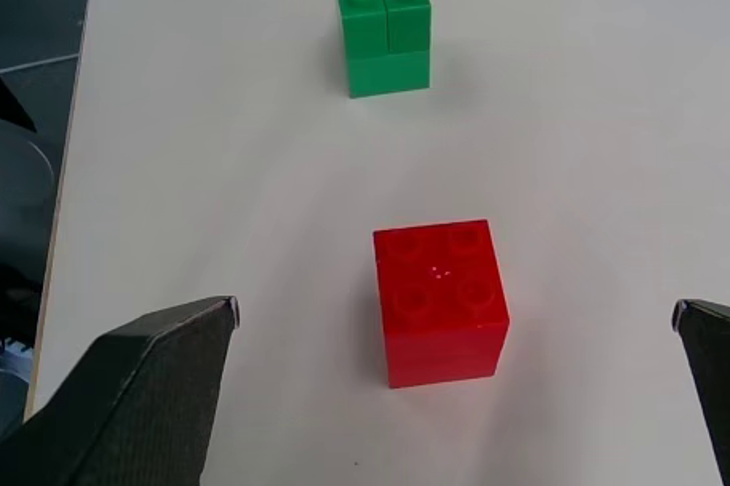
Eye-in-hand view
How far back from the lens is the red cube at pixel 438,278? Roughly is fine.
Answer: ~16 centimeters
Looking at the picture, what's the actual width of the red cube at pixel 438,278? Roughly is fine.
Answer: ~3 centimeters
